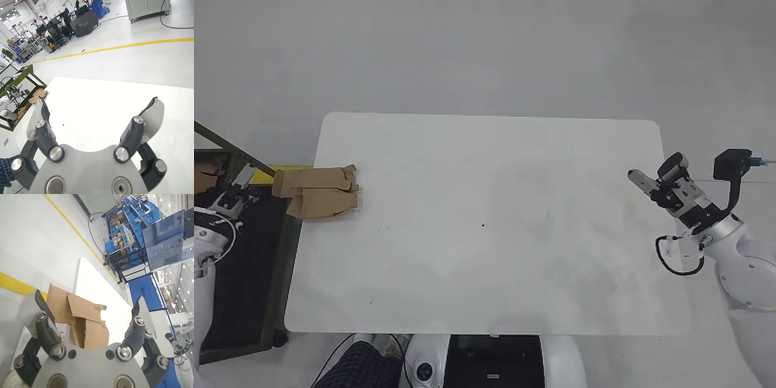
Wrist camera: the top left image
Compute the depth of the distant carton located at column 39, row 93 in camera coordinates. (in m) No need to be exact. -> The distance between the lens and the distant carton located at column 39, row 93 is 0.74 m.
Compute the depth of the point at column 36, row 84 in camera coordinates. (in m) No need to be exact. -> The distance between the lens and the point at column 36, row 84 is 1.23 m.
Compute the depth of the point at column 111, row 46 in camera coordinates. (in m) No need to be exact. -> The distance between the lens and the point at column 111, row 46 is 2.01 m.
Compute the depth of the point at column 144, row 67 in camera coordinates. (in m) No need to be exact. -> The distance between the lens and the point at column 144, row 67 is 1.26 m.
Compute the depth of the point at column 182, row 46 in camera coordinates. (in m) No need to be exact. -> The distance between the lens and the point at column 182, row 46 is 1.17 m.
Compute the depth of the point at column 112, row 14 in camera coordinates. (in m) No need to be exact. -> The distance between the lens and the point at column 112, row 14 is 3.66 m.
